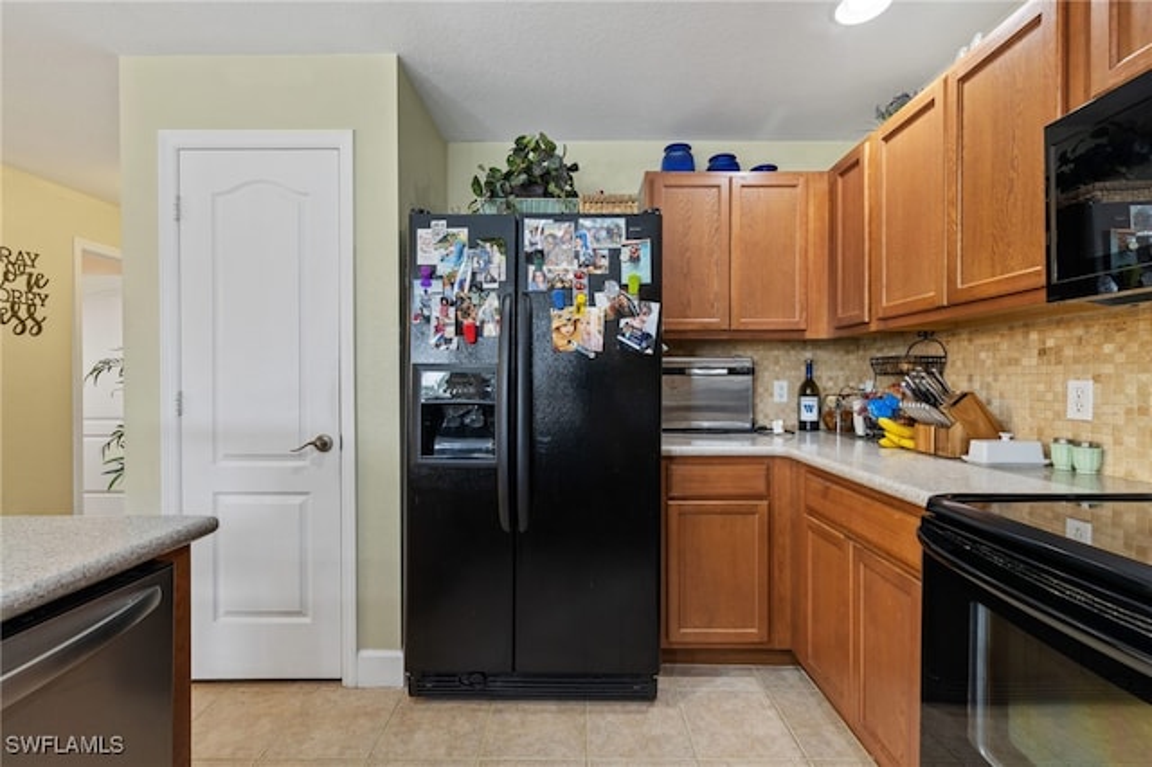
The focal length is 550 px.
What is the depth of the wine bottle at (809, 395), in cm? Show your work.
Opposite edges: (809, 359), (809, 432)
Real span ~ 36.6 cm
Span in pixels = 432 - 359 = 73 px
Depth = focal length * real span / span in pixels = 550 * 36.6 / 73 = 275.8 cm
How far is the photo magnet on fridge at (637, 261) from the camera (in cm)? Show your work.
Opposite edges: (640, 239), (640, 283)
Real span ~ 16.2 cm
Span in pixels = 283 - 239 = 44 px
Depth = focal length * real span / span in pixels = 550 * 16.2 / 44 = 202.5 cm
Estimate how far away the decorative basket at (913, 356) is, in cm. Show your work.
Opposite edges: (869, 358), (948, 354)
Real span ~ 34.1 cm
Span in pixels = sqrt((948 - 869)**2 + (358 - 354)**2) = 79 px
Depth = focal length * real span / span in pixels = 550 * 34.1 / 79 = 237.4 cm
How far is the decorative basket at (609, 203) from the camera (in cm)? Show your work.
Opposite edges: (578, 202), (638, 204)
Real span ~ 24.1 cm
Span in pixels = sqrt((638 - 578)**2 + (204 - 202)**2) = 60 px
Depth = focal length * real span / span in pixels = 550 * 24.1 / 60 = 220.9 cm
